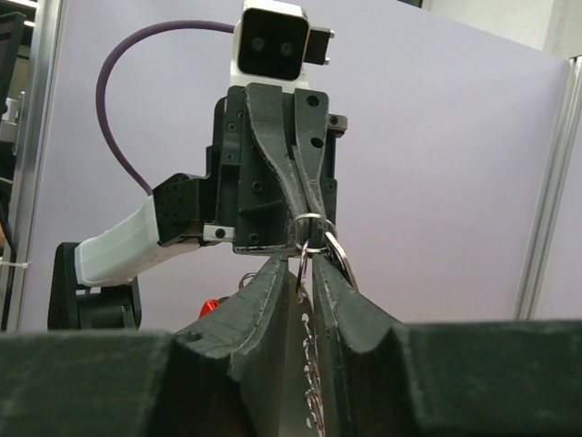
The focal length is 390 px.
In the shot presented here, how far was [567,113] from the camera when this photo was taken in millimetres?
826

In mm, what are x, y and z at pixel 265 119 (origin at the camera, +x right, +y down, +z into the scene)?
(-14, -56, 220)

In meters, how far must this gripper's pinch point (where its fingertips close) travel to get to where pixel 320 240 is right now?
0.01

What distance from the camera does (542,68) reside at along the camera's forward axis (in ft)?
2.69

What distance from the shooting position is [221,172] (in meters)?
0.24

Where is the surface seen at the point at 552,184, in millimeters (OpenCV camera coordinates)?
(585, -76, 844)

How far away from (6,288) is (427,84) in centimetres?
83.4

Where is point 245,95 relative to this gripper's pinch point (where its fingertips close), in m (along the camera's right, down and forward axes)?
(-0.026, -0.089, 0.078)

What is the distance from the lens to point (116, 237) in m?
0.43

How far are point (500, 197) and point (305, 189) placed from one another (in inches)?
31.58

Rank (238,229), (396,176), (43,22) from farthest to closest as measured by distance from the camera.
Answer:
(396,176) > (43,22) > (238,229)

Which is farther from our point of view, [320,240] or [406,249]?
[406,249]

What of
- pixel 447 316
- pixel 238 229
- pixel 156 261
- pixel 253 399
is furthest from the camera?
pixel 447 316

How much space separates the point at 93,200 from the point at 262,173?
21.23 inches

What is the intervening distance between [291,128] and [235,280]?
0.57 metres

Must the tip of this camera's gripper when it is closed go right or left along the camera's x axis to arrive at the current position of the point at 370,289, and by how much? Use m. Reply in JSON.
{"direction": "right", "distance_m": 0.166}

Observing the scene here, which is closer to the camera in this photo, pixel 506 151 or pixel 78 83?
pixel 78 83

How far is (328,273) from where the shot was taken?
0.12m

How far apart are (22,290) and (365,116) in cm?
67.2

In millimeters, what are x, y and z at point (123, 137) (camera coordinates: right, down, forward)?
(-281, -135, 663)

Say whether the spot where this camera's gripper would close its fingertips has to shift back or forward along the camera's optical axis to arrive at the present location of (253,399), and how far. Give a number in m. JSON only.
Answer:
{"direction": "back", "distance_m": 0.080}

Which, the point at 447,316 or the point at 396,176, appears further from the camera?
the point at 447,316

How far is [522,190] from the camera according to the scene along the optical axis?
84.8 cm

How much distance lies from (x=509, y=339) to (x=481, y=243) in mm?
906

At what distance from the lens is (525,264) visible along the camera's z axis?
87.3cm

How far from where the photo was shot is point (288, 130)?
0.22m

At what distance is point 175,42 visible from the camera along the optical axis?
66.1 centimetres
